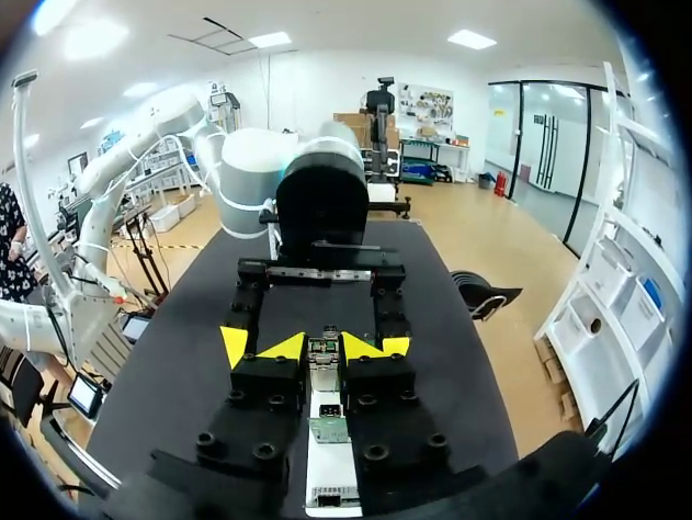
In the depth comparison of point x=487, y=161 and the cards at x=328, y=430, the closer one is the cards at x=328, y=430.
Between the cards at x=328, y=430 and point x=487, y=161, the distance is 5.27 m.
Point x=432, y=301 has a depth from the camera of 0.45 m.
Point x=438, y=345 lies at roughly 0.36 m from the camera.
The distance between the camera and point x=514, y=242 comes out to 2.14 m.
Straight-line distance, point x=144, y=289 to point x=431, y=137: 4.77 m.
In this image, the depth of point x=412, y=157 is roughly 3.83 m.
